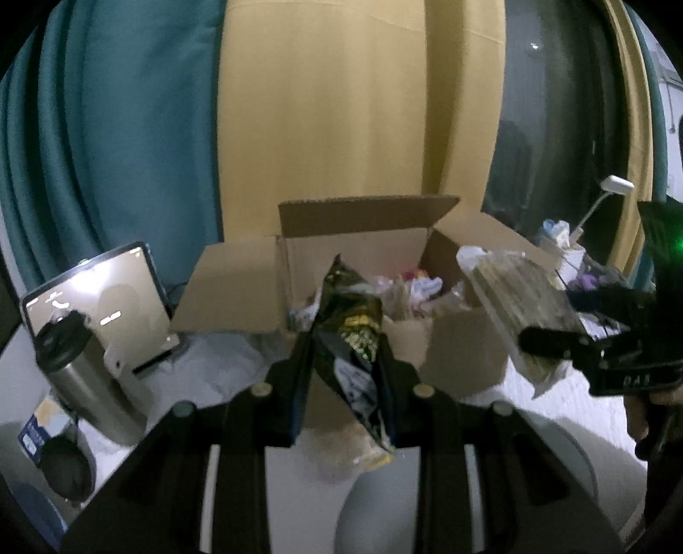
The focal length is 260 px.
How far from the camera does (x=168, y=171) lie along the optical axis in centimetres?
30.0

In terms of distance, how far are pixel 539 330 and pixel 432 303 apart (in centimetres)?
26.7

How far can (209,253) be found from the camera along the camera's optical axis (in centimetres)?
34.6

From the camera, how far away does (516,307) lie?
0.15 meters

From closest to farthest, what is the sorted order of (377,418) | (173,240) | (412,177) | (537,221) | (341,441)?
1. (377,418)
2. (341,441)
3. (173,240)
4. (412,177)
5. (537,221)

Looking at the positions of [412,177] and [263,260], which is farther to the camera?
[412,177]

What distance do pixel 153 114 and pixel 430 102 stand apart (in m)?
0.43

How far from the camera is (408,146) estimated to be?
39.3cm

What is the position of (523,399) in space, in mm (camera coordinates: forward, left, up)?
(263, -246, -166)

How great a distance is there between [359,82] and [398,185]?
0.19m

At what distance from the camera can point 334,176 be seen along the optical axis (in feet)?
1.20

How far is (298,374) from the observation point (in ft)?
0.29

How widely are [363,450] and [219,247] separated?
1.083ft

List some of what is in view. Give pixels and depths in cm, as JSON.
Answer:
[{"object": "black snack bag", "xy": [353, 338], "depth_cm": 10.1}, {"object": "open cardboard box", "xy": [355, 239], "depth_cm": 43.3}]

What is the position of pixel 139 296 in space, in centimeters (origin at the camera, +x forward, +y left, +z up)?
(29.3, 28.8, -2.8)

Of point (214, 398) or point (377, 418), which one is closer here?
point (377, 418)

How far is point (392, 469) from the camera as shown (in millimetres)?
209

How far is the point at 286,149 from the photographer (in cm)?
32.1
